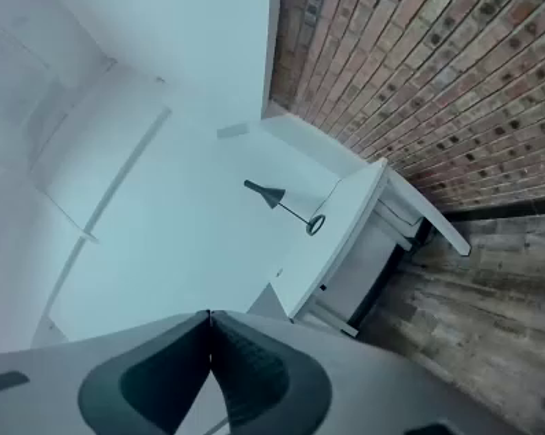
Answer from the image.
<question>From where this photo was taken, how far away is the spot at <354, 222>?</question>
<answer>It's about 0.819 meters away.</answer>
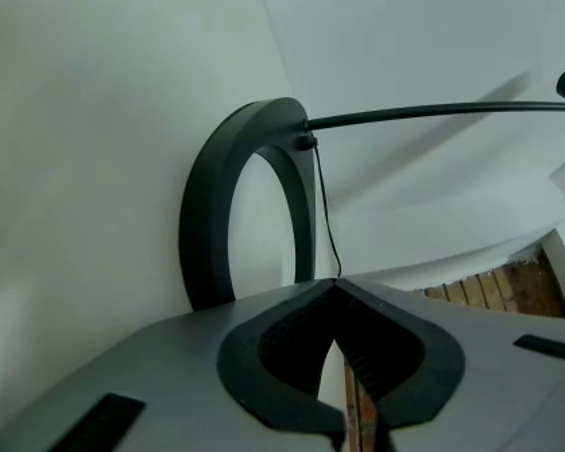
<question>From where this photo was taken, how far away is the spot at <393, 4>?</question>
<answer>It's about 0.111 meters away.</answer>
